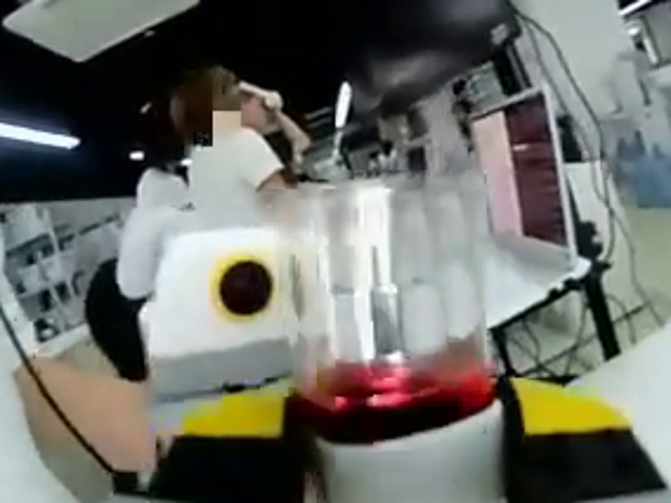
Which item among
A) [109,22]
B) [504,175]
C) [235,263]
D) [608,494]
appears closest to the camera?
[608,494]

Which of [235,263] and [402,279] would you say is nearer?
[402,279]

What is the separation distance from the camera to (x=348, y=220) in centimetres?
9.0

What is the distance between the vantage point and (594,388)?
55.0 centimetres

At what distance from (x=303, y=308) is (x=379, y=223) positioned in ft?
0.077

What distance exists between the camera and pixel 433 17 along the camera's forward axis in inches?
21.98

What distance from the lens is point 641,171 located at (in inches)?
121.21

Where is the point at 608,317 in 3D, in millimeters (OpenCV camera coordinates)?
(467, 132, 769)

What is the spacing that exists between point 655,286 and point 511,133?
1935 millimetres

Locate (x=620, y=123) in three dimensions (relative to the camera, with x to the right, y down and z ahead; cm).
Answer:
(234.7, -100.3, 351.5)

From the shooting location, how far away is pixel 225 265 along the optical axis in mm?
183

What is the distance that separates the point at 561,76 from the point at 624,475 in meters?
4.628

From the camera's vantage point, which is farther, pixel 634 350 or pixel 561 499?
pixel 634 350

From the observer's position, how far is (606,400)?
514 millimetres

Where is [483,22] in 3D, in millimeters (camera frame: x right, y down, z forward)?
(146, -229, 443)

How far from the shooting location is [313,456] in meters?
0.099

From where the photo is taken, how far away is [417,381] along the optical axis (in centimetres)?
9.2

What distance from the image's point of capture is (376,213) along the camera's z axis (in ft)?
0.292

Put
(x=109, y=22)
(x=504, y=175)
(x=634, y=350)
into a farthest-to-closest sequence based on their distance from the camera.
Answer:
(x=109, y=22)
(x=504, y=175)
(x=634, y=350)

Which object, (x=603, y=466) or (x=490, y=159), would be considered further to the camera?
(x=490, y=159)

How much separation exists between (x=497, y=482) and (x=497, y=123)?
0.733m

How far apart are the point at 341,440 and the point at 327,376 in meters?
0.013

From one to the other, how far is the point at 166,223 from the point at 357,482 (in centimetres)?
14.8
